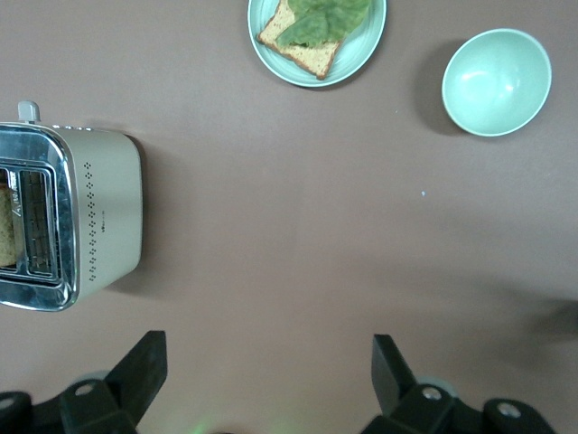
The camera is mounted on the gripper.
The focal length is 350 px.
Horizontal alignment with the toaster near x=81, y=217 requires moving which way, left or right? I'm going with left.
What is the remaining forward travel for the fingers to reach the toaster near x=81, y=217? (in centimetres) Roughly 30.2 cm ahead of the tips.
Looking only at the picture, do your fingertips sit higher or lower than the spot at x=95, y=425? The fingertips are higher in the picture.
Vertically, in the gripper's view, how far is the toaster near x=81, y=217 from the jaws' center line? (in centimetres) Approximately 4.0 cm up.
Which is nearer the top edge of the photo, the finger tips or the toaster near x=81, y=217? The toaster near x=81, y=217 is nearer the top of the photo than the finger tips.
